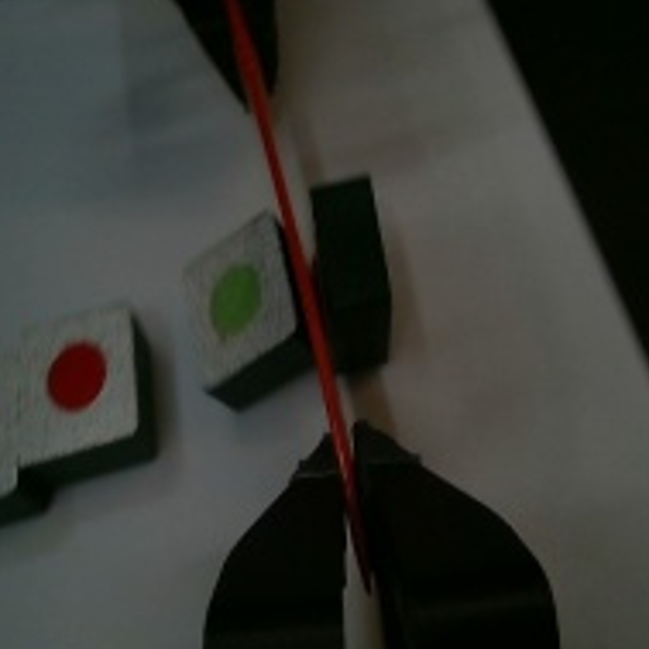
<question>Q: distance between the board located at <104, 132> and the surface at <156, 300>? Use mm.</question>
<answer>75 millimeters.</answer>
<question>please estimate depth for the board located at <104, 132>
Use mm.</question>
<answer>240 millimeters.</answer>
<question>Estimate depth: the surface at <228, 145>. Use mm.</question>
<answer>227 millimeters.</answer>
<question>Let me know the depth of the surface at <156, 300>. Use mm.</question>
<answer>203 millimeters.</answer>
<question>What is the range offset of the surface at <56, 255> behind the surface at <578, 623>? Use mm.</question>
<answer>69 millimeters.</answer>
